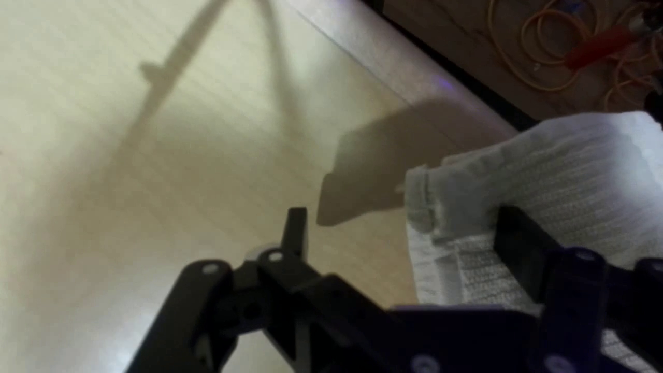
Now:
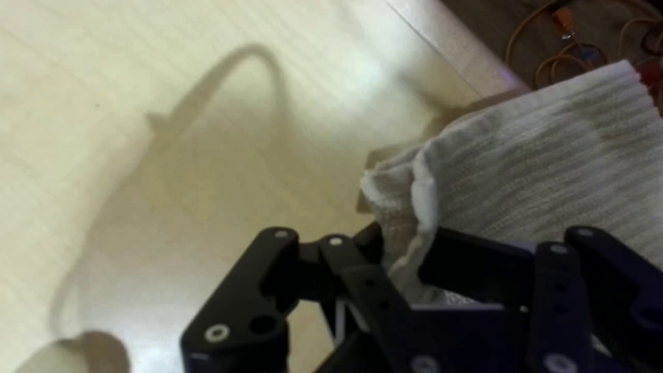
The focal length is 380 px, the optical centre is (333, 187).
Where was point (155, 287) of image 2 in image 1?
[90, 335]
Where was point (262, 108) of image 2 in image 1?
[175, 139]
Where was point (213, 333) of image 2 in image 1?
on the gripper
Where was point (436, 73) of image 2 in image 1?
[358, 83]
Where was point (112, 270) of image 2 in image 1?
[45, 322]
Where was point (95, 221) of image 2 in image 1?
[19, 274]
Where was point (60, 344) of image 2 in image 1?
out of view
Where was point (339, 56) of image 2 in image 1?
[251, 74]
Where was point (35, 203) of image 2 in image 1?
out of view
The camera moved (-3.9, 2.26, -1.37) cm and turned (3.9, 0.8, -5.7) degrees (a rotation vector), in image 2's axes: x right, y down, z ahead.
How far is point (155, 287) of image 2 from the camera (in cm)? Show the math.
Match in image 1: (90, 335)
Lens distortion: small
Corrected for the turn = (90, 335) rotated by (-3.9, -0.8, 5.7) degrees = (60, 341)
Disparity in x = 60 - 155 = -95 px
Pixels from centre = 60 - 333 = -273 px
Depth = (focal length * move right - pixels from centre * move ahead) / disparity = (380 * (-3.9) - (-273) * (-1.37)) / (-95) = (-1482 - 374.01) / (-95) = -1856.01 / (-95) = 19.5 cm
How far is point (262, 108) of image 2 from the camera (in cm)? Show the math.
Match in image 1: (175, 139)
Lens distortion: small
Corrected for the turn = (175, 139) rotated by (-3.9, -0.8, 5.7) degrees = (174, 149)
Disparity in x = 174 - 262 = -88 px
Pixels from centre = 174 - 333 = -159 px
Depth = (focal length * move right - pixels from centre * move ahead) / disparity = (380 * (-3.9) - (-159) * (-1.37)) / (-88) = (-1482 - 217.83) / (-88) = -1699.83 / (-88) = 19.3 cm
